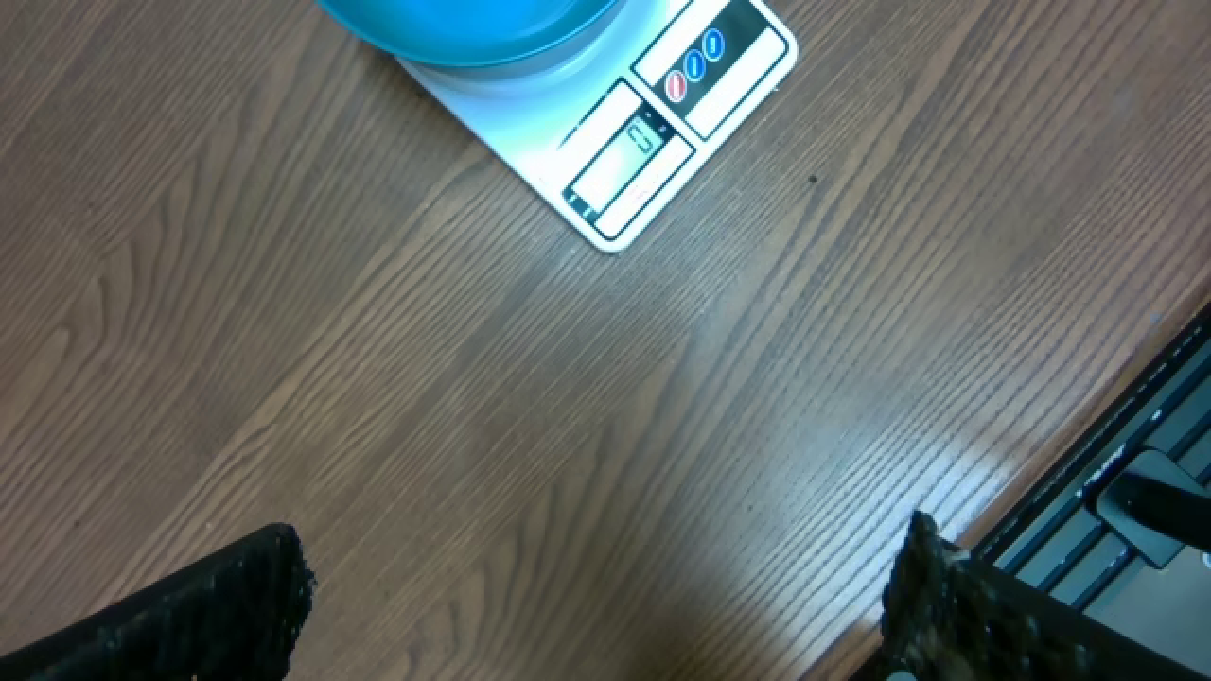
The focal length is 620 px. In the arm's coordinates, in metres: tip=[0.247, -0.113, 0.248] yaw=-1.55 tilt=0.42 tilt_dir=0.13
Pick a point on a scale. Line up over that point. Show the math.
Scale: pixel (608, 122)
Going straight down, the gripper lands at: (627, 384)
Gap right in the picture: about -0.012 m
Gap up in the picture: about 0.142 m
Picture right, in the arm's axes = (cos(yaw), sin(yaw)) = (cos(-1.55), sin(-1.55)) = (0.021, -1.000)
Picture up, in the arm's axes = (-sin(yaw), cos(yaw)) = (1.000, 0.021)
Move = gap right * picture right + gap up * picture up = -0.012 * (0.021, -1.000) + 0.142 * (1.000, 0.021) = (0.142, 0.015) m
New position = tip + move = (0.247, -0.113) + (0.142, 0.015) = (0.389, -0.098) m
Distance to move = sqrt(0.142^2 + 0.015^2) = 0.143 m
Lined up to begin with (within 0.02 m)? 0.143 >= 0.02, so no
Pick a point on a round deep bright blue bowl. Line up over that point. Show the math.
Round deep bright blue bowl: pixel (468, 40)
Going straight down, the gripper lands at: (627, 384)
Gap right in the picture: about -0.069 m
Gap up in the picture: about 0.156 m
Picture right, in the arm's axes = (cos(yaw), sin(yaw)) = (cos(-1.55), sin(-1.55)) = (0.021, -1.000)
Picture up, in the arm's axes = (-sin(yaw), cos(yaw)) = (1.000, 0.021)
Move = gap right * picture right + gap up * picture up = -0.069 * (0.021, -1.000) + 0.156 * (1.000, 0.021) = (0.155, 0.072) m
New position = tip + move = (0.247, -0.113) + (0.155, 0.072) = (0.402, -0.041) m
Distance to move = sqrt(0.155^2 + 0.072^2) = 0.171 m
Lined up to begin with (within 0.02 m)? 0.171 >= 0.02, so no
